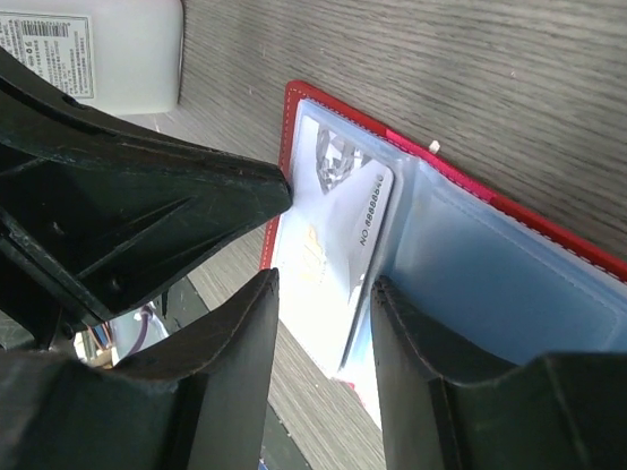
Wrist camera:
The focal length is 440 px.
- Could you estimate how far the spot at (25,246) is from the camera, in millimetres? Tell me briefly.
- Looking through the camera, the spot at (25,246) is about 137 mm away.
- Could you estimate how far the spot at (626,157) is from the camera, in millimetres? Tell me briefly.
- Looking through the camera, the spot at (626,157) is about 83 mm away.
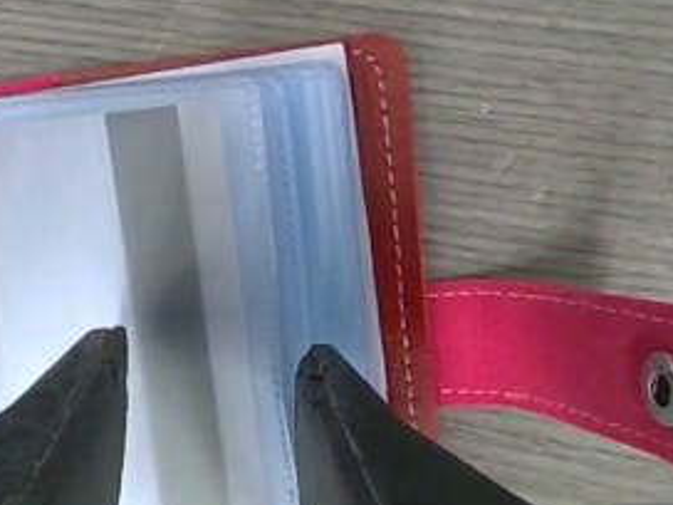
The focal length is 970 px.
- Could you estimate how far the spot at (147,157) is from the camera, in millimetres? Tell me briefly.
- Looking through the camera, the spot at (147,157) is about 153 mm away.
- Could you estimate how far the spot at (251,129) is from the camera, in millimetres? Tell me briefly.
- Looking through the camera, the spot at (251,129) is about 150 mm away.
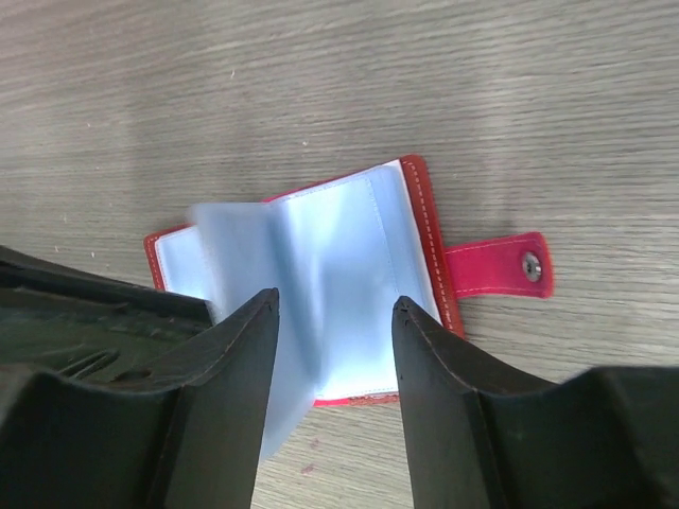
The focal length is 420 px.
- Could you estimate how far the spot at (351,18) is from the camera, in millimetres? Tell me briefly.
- Looking through the camera, the spot at (351,18) is about 177 mm away.
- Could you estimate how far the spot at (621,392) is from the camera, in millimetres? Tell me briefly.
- Looking through the camera, the spot at (621,392) is about 34 mm away.
